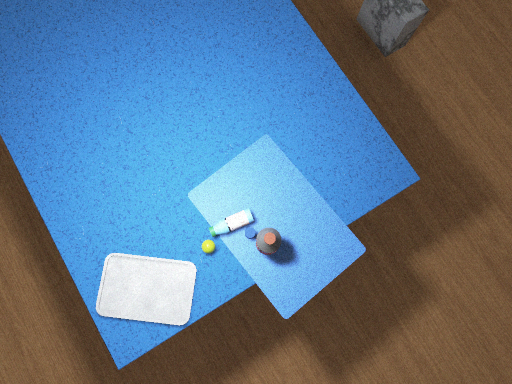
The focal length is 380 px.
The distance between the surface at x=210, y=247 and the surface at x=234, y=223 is 3.8 in.
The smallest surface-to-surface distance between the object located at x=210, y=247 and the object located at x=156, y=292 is 1.8 in.
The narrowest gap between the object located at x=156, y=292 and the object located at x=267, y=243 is 7.2 in.
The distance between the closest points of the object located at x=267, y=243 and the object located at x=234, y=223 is 1.5 in.
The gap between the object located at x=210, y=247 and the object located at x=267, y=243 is 4.6 in.
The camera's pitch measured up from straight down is 12 deg.
